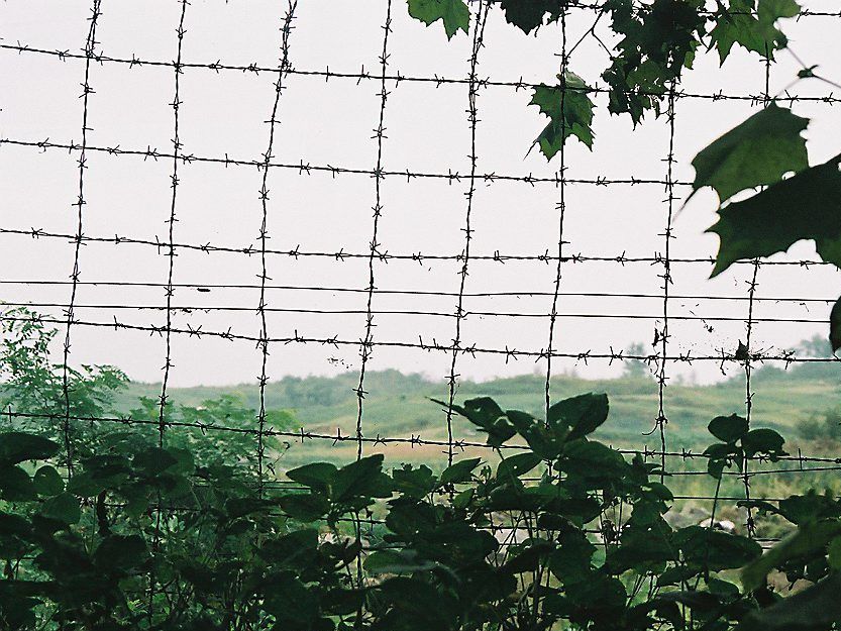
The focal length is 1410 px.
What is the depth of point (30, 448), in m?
1.71
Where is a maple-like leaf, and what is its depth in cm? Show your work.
Position in the image: (563, 113)
Opposite edges: (555, 154), (569, 72)
Size in the image = √((569 - 555)² + (154 - 72)²) = 83 px
Actual size ≈ 12.5 cm
Depth = focal length × actual size / size in the image = 1410 × 12.5 / 83 = 212.3 cm
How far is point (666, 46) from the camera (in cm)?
199.7
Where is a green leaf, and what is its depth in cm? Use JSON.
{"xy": [800, 219], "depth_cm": 125.7}
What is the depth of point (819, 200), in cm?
126.3
